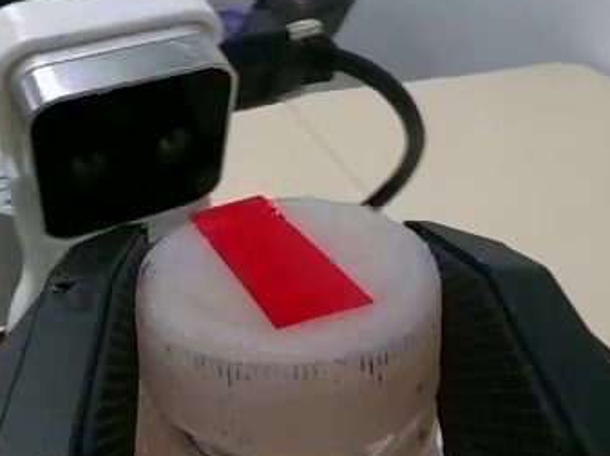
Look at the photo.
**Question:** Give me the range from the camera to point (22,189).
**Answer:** About 0.14 m

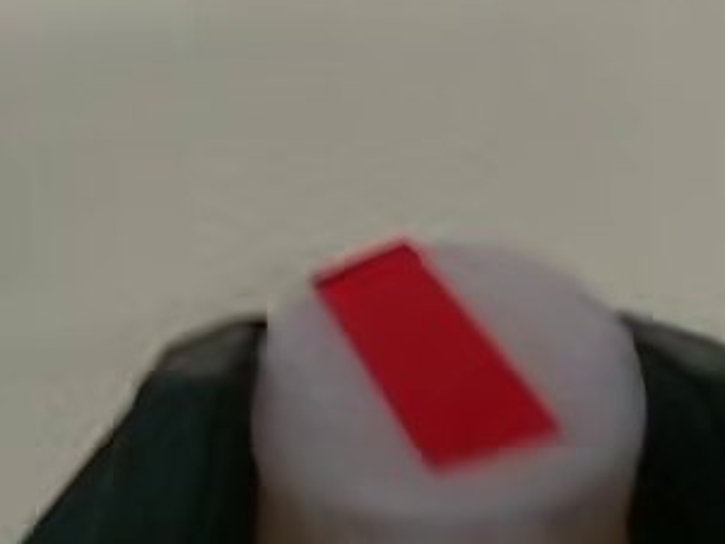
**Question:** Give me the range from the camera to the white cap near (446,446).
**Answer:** About 0.08 m

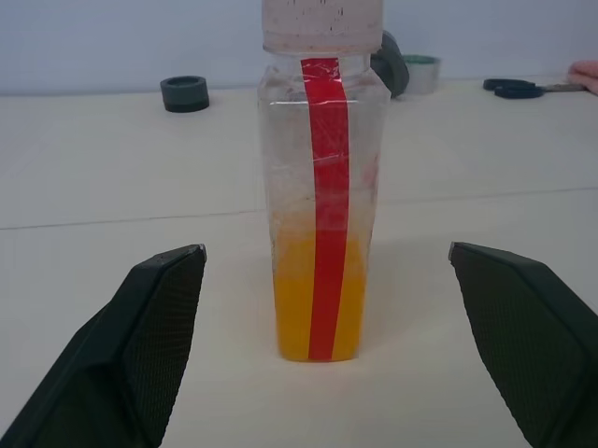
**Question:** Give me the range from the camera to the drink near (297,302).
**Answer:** About 0.16 m

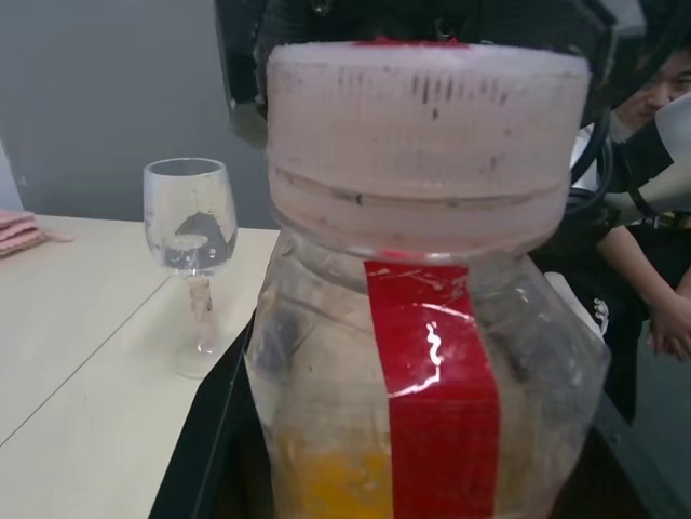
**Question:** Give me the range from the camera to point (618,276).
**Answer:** About 0.89 m

